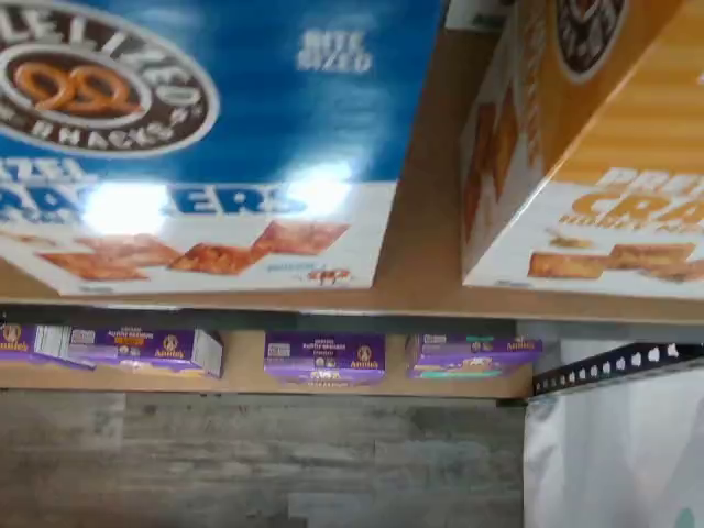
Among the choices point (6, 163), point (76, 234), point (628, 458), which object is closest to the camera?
point (6, 163)

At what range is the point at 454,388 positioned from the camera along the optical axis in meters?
0.952

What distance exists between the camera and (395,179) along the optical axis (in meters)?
0.178

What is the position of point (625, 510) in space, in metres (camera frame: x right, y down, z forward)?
(0.327, 0.291, 0.827)

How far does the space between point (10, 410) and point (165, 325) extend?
789 millimetres

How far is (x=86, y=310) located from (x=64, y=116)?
210mm

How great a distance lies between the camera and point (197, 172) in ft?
0.561

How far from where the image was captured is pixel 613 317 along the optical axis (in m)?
0.307

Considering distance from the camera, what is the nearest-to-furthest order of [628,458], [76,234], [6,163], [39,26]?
[39,26] < [6,163] < [76,234] < [628,458]

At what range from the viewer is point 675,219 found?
0.664ft

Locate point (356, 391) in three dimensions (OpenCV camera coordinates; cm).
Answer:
(-0.6, 16.5, 94.8)

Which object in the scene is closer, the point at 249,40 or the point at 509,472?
the point at 249,40

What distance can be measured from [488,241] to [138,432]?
0.872 metres

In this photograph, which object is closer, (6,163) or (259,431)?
(6,163)

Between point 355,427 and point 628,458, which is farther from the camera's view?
point 355,427

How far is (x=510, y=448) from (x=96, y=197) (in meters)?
0.911

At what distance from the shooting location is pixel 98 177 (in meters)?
0.173

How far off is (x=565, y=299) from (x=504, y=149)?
10.7 cm

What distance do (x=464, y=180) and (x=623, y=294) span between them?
88mm

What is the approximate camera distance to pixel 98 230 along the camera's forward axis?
0.694 ft

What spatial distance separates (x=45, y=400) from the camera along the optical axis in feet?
3.289

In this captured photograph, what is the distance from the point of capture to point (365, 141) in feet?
0.507

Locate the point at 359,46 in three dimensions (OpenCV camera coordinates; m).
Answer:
(0.000, -0.041, 0.118)
